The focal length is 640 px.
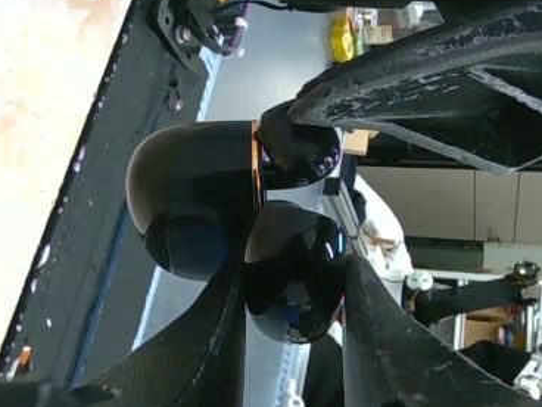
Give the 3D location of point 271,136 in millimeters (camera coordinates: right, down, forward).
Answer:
(0, -14, 129)

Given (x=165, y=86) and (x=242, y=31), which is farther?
(x=242, y=31)

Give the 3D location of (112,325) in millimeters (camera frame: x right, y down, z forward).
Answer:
(-106, 81, 433)

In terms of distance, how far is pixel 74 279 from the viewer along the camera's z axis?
397 millimetres

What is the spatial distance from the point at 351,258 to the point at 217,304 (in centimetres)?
3.7

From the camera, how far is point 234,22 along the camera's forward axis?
584 mm

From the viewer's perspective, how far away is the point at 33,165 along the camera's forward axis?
14.12 inches

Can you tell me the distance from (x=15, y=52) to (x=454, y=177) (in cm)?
414.2

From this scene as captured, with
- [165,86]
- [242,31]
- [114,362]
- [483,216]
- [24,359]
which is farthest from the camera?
[483,216]

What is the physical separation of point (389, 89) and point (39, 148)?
0.28m

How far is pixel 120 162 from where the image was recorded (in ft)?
1.43

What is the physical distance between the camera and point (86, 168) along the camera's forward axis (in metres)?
0.40

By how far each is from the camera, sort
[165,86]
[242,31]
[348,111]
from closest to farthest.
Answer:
[348,111], [165,86], [242,31]

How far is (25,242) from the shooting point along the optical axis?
35.5 cm

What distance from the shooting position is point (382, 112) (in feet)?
0.44

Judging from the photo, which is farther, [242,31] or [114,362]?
[242,31]

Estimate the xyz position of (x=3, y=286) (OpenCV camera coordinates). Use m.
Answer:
(-0.141, 0.044, 0.343)

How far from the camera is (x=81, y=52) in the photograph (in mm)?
393

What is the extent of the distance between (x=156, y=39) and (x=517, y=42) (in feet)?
1.27

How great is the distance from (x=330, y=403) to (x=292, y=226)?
0.88 m

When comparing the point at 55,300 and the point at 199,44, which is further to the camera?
the point at 199,44

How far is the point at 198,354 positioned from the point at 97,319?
34.3cm

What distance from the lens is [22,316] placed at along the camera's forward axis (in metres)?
0.36
